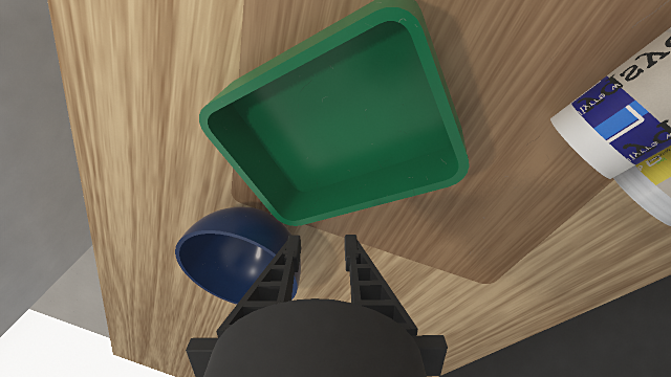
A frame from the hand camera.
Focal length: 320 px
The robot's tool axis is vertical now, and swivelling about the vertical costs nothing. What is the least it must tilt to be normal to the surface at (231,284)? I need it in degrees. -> 80
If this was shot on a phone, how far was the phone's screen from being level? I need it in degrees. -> 42
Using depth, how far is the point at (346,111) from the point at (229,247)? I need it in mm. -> 238
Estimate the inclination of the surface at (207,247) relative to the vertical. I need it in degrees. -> 25
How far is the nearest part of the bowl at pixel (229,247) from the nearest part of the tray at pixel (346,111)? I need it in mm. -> 16
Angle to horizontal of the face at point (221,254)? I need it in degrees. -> 59
